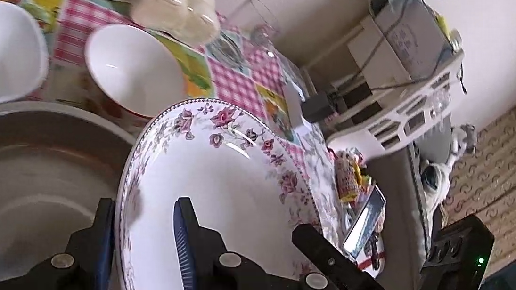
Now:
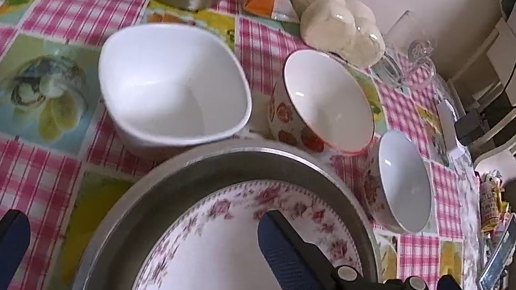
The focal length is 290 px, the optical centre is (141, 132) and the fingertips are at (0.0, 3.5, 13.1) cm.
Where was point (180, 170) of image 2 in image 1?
out of view
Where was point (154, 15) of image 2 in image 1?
out of view
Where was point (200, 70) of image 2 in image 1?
[10, 42]
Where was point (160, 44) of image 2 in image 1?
out of view
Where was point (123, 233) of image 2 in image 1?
out of view
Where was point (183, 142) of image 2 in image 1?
out of view
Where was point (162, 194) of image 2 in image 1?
out of view
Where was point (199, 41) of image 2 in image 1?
[9, 15]
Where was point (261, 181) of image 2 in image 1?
[49, 139]
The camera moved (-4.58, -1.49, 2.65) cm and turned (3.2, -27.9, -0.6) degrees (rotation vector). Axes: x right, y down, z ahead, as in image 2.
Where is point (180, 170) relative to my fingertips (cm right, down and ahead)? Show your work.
Same point in image 1: out of view, so can't triangulate
Depth ≈ 16.6 cm
Right of the camera = (x - centre x) × depth / focal length = (180 - 141) × 16.6 / 290 = 2.2 cm
Down from the camera = (y - centre y) × depth / focal length = (170 - 132) × 16.6 / 290 = 2.2 cm
Offset = (right, down, depth) - fingertips = (2.2, 2.2, 16.6) - (0.0, 3.5, 13.1) = (2.2, -1.3, 3.5) cm
Would closing now pinch that exact spot? no
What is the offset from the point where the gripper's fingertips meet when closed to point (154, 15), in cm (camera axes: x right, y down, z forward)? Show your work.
Same point in image 1: out of view, so can't triangulate
Depth ≈ 32.5 cm
Right of the camera ≈ 1.5 cm
Down from the camera ≈ -14.0 cm
Offset = (right, down, depth) - fingertips = (1.5, -14.0, 32.5) - (0.0, 3.5, 13.1) = (1.5, -17.5, 19.4) cm
Would closing now pinch that exact spot? no
